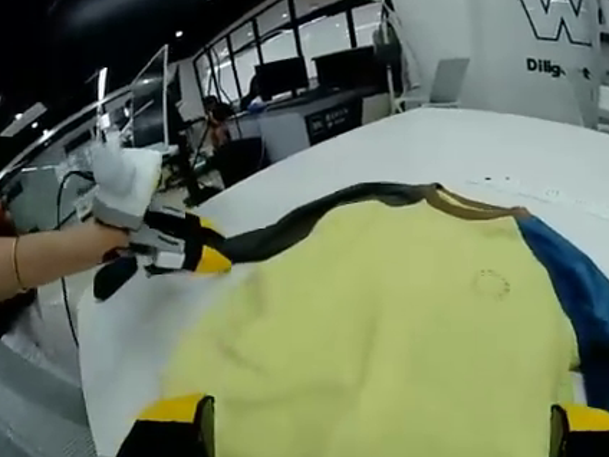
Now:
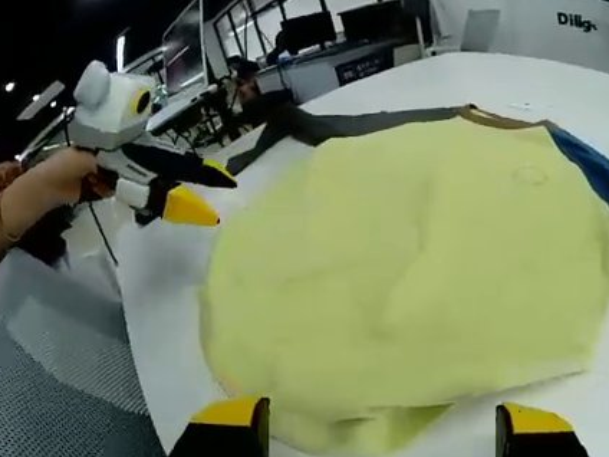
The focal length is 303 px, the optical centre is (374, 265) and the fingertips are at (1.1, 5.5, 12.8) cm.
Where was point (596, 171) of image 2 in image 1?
[563, 274]
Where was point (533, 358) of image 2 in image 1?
out of view
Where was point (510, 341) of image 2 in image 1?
out of view
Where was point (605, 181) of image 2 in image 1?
[572, 288]
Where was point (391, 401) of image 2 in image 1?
out of view
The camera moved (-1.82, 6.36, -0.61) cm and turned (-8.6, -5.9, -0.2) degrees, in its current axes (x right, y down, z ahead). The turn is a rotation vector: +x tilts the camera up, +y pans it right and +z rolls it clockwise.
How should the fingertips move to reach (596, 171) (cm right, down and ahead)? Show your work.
Same point in image 1: (563, 274)
Lens distortion: too large to triangulate
Depth by eye ≈ 22.2 cm
Right of the camera ≈ 21.2 cm
Down from the camera ≈ -9.0 cm
From the fingertips = (right, down, depth) - fingertips = (21.2, -9.0, 22.2) - (1.1, 5.5, 12.8) = (20.1, -14.5, 9.4) cm
Would closing now pinch that exact spot? no
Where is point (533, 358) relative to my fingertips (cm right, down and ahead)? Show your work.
Same point in image 1: out of view, so can't triangulate
Depth by eye ≈ 13.4 cm
Right of the camera ≈ 8.1 cm
Down from the camera ≈ 4.7 cm
From the fingertips = (right, down, depth) - fingertips = (8.1, 4.7, 13.4) - (1.1, 5.5, 12.8) = (7.0, -0.8, 0.6) cm
Would closing now pinch that exact spot? no
